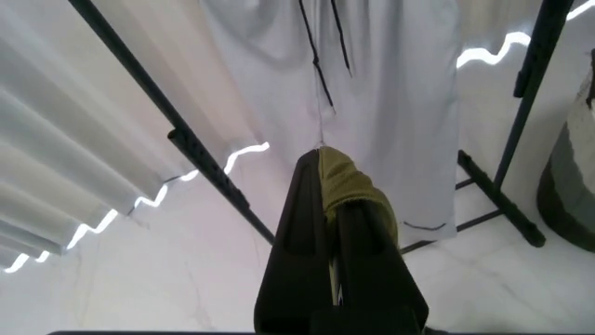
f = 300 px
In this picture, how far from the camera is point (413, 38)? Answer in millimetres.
347 millimetres
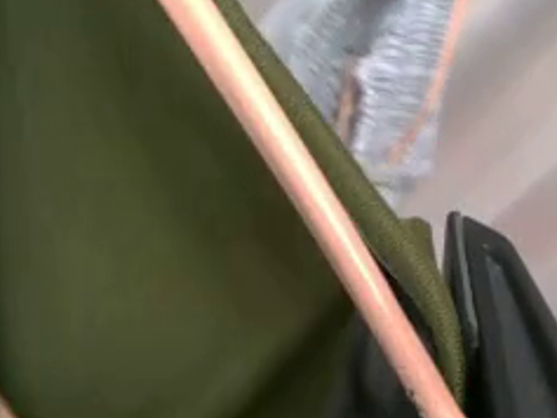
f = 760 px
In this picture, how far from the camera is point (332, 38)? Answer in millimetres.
488 millimetres
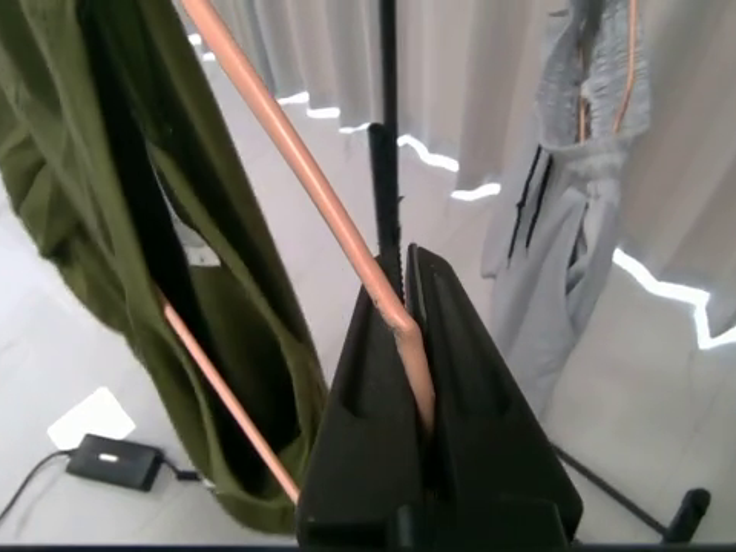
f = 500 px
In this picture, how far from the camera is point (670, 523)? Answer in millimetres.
1045 millimetres
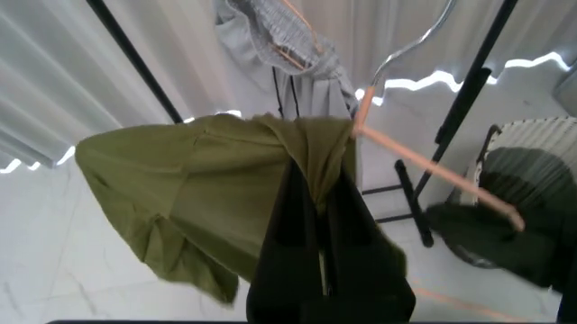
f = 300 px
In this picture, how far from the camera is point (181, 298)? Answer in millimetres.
1211 millimetres
